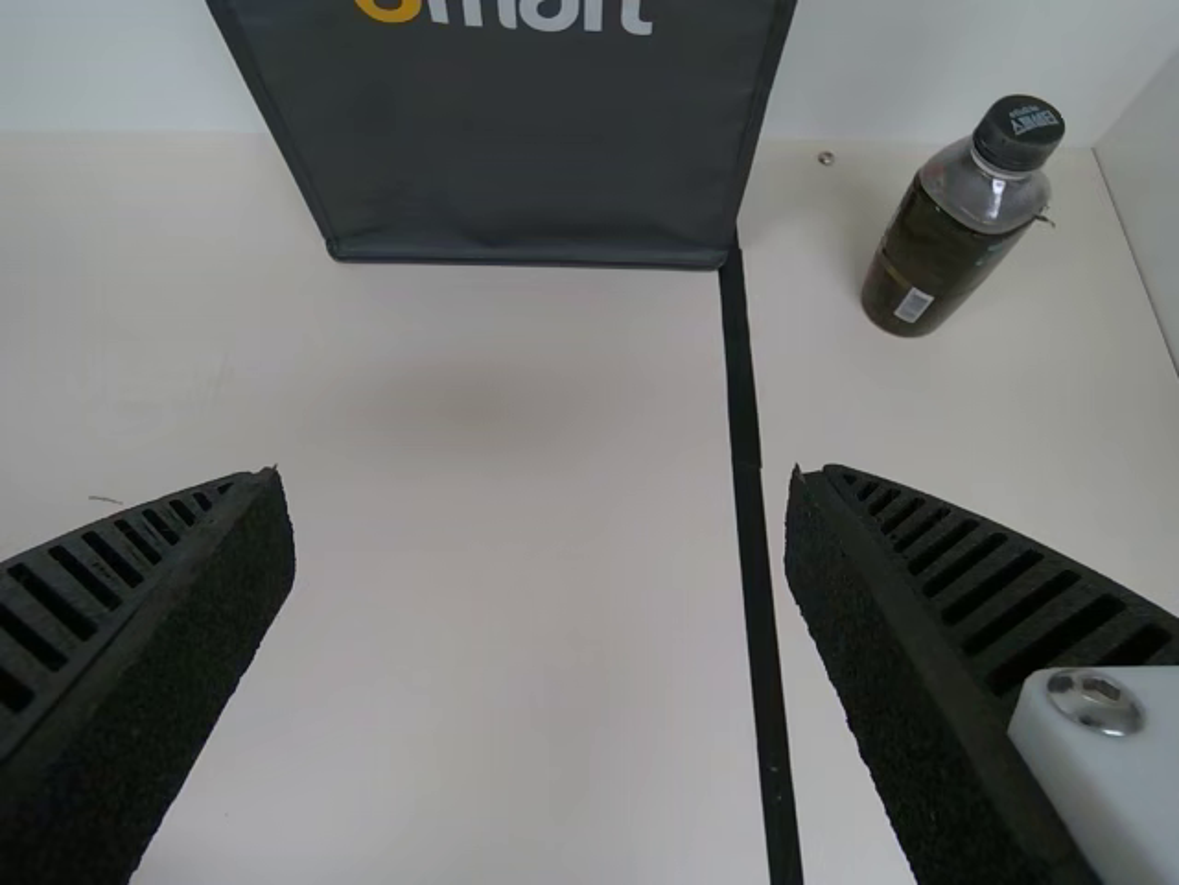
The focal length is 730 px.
- Sliding the camera sideways to centre the black strip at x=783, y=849, which way should it move, left or right?
= right
- To touch the bottle at x=977, y=198 and then the black strip, should the gripper travel to the left or right?
= left
- With image rows numbered from the top starting at zero, is the row number of the bottle at x=977, y=198 larger than that of the black strip?
= no
- Plotting raw top-origin pixel (x, y) centers on a standard y-up chart, which point sits nearer the chart's top, the bottle at x=977, y=198 or the black strip?
= the black strip
